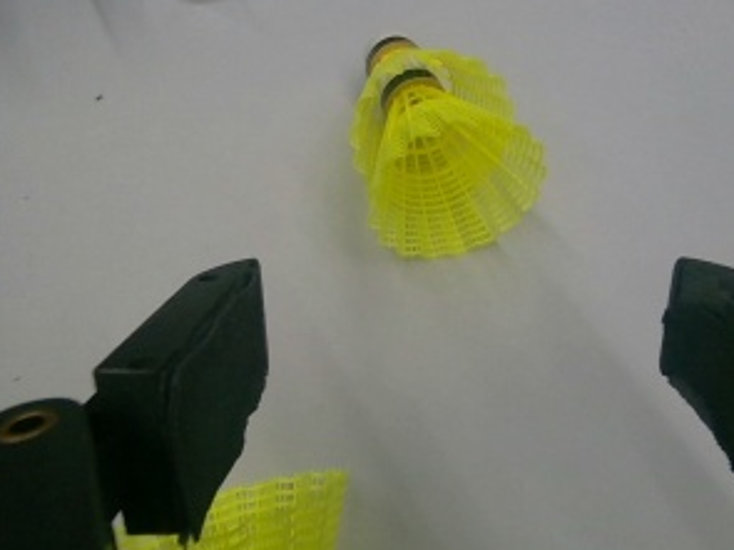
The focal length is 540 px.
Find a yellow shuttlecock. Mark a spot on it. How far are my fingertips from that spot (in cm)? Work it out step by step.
Where the fingertips would meet: at (459, 295), depth ≈ 11.2 cm
Yellow shuttlecock: at (449, 160), depth ≈ 21.7 cm
Ahead = object depth - fingertip depth = 21.7 - 11.2 = 10.5 cm
Right of the fingertips ≈ 0.4 cm
Down from the fingertips ≈ -4.6 cm
Total distance = √(ahead² + right² + down²) = √(10.5² + 0.4² + (-4.6)²) = 11.5 cm
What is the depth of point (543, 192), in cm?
23.1
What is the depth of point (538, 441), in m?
0.176
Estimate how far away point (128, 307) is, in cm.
18.4
